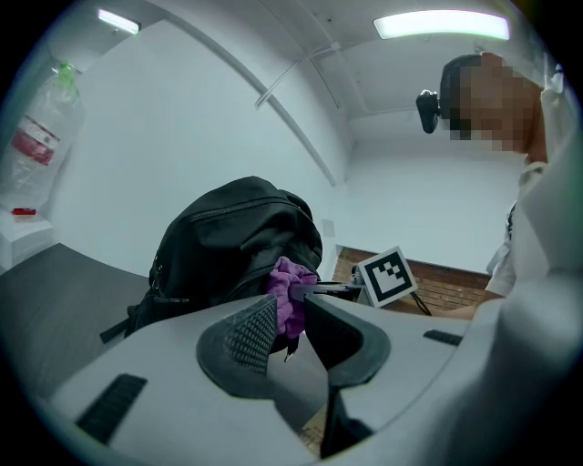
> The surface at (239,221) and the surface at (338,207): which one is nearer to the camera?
The surface at (239,221), it seems.
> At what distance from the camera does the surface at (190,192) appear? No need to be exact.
Approximately 0.6 m.
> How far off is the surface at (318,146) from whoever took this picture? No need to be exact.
1.3 m or so.
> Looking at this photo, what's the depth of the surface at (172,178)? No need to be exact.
Close to 0.5 m.
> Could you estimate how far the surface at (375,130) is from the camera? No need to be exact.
I'd estimate 1.6 m.
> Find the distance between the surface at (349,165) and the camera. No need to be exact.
About 1.9 m from the camera.
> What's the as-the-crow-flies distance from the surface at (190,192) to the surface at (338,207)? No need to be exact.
It's about 1.5 m.
